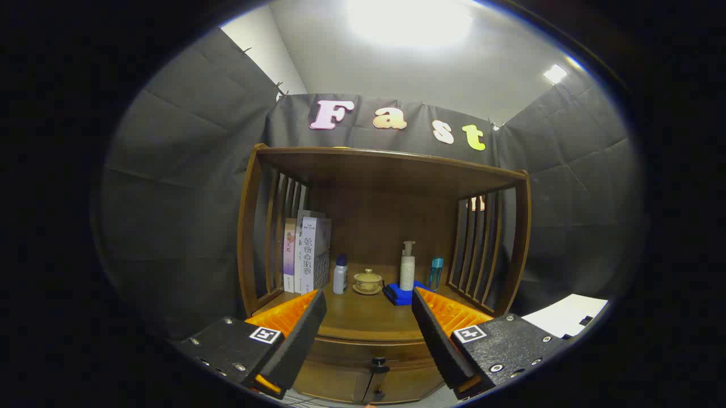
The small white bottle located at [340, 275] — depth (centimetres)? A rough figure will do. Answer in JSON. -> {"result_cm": 47}
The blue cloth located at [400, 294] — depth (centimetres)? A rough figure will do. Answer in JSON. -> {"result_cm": 46}
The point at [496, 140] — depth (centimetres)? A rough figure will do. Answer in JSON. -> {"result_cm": 122}
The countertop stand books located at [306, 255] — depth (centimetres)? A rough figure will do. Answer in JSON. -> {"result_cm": 40}
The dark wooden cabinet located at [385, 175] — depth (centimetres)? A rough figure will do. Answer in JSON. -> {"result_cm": 41}
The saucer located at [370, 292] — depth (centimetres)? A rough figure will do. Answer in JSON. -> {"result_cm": 48}
